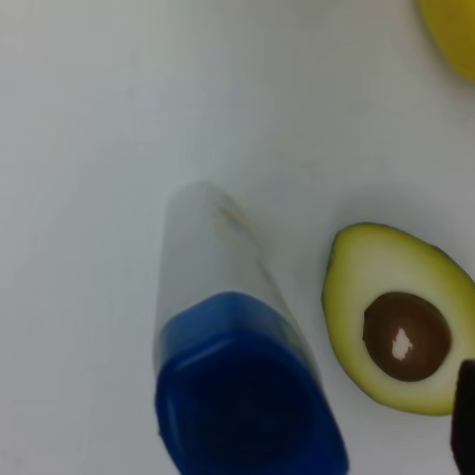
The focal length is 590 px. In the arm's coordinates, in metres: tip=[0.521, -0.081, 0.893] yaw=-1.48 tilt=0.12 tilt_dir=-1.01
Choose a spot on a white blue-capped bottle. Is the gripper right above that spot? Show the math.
White blue-capped bottle: pixel (242, 408)
Spot straight below the gripper: (225, 394)
Gap right in the picture: about 0.003 m
Gap up in the picture: about -0.001 m
Picture right, in the arm's axes = (cos(yaw), sin(yaw)) = (cos(-1.48), sin(-1.48)) = (0.091, -0.996)
Picture up, in the arm's axes = (-sin(yaw), cos(yaw)) = (0.996, 0.091)
Move = gap right * picture right + gap up * picture up = 0.003 * (0.091, -0.996) + (-0.001) * (0.996, 0.091) = (-0.001, -0.003) m
Goal = tip + move = (0.521, -0.081) + (-0.001, -0.003) = (0.520, -0.084) m
Distance to move = sqrt((-0.001)^2 + (-0.003)^2) = 0.003 m
Lined up (within 0.02 m)? 0.003 < 0.02, so yes
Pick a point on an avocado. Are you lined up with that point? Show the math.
Avocado: pixel (407, 316)
Spot straight below the gripper: (225, 394)
Gap right in the picture: about 0.092 m
Gap up in the picture: about -0.041 m, after correcting for the viewing angle (in raw pixels, the point is above the landing spot)
Picture right, in the arm's axes = (cos(yaw), sin(yaw)) = (cos(-1.48), sin(-1.48)) = (0.091, -0.996)
Picture up, in the arm's axes = (-sin(yaw), cos(yaw)) = (0.996, 0.091)
Move = gap right * picture right + gap up * picture up = 0.092 * (0.091, -0.996) + (-0.041) * (0.996, 0.091) = (-0.032, -0.095) m
Goal = tip + move = (0.521, -0.081) + (-0.032, -0.095) = (0.489, -0.176) m
Distance to move = sqrt((-0.032)^2 + (-0.095)^2) = 0.100 m
Lined up (within 0.02 m)? 0.100 >= 0.02, so no
